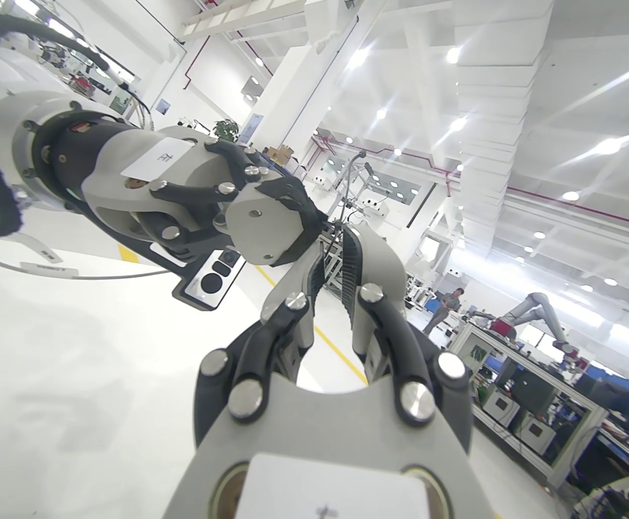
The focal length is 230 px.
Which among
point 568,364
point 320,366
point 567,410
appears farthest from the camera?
point 568,364

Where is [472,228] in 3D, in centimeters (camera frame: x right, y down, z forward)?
(453.7, -90.2, 597.0)

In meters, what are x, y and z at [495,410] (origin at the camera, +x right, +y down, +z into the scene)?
(1.893, 1.556, 2.324)

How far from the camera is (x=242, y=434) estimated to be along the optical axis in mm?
59

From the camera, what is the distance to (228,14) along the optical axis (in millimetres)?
5235

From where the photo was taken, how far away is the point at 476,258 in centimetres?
588.6

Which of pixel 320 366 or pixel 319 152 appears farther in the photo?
pixel 319 152

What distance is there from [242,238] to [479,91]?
535.6 cm

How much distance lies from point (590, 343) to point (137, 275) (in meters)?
7.127

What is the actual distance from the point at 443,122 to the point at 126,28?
7.697 meters

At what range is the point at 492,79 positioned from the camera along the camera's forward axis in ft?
10.574

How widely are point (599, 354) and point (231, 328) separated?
6800 mm

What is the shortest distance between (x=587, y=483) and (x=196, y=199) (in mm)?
3664

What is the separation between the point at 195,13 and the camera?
19.713 ft

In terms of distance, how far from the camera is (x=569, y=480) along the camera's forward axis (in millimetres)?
2009

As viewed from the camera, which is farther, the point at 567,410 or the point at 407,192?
the point at 407,192

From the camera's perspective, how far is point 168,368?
35.0 cm

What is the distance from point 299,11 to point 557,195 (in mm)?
6584

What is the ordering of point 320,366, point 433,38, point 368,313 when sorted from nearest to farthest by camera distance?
point 368,313
point 320,366
point 433,38

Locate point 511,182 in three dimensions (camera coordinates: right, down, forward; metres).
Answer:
(4.727, -1.858, 4.820)

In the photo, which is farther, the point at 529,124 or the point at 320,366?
the point at 529,124

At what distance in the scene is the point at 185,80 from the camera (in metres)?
6.114

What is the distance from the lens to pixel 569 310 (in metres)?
4.736
